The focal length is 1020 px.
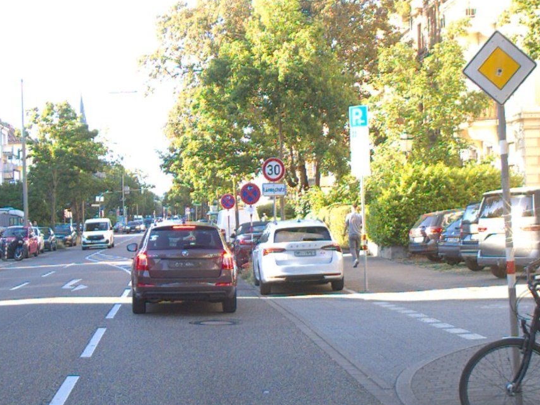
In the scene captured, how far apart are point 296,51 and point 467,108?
1216 cm

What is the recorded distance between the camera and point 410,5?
60355mm

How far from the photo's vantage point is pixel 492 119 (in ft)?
133

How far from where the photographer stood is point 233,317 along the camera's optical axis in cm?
1589

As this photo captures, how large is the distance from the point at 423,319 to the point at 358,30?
143 feet

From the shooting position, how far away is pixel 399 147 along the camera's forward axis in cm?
3748

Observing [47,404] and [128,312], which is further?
[128,312]

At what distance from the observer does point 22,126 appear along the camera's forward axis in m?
53.3

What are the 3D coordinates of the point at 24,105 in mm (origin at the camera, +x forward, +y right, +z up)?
(53436, -13064, 4926)

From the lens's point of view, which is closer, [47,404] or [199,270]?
[47,404]

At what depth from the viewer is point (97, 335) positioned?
13435 millimetres

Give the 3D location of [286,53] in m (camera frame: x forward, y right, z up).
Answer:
(24.76, 0.38, 3.43)

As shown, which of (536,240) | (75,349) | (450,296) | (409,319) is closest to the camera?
(75,349)

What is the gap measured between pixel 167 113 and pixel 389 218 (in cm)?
1937

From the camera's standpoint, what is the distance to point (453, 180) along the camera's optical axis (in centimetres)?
3271

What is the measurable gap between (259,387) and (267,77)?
52.3ft

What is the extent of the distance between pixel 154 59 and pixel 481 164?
63.6 ft

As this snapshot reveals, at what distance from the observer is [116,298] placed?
20.4m

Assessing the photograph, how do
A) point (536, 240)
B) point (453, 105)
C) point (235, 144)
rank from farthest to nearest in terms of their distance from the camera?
point (235, 144) > point (453, 105) > point (536, 240)

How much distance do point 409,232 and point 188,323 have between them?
19.0 metres

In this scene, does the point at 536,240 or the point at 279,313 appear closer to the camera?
the point at 279,313

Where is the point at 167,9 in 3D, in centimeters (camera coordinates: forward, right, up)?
(5173, -524, 936)

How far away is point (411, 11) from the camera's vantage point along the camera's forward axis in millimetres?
59280
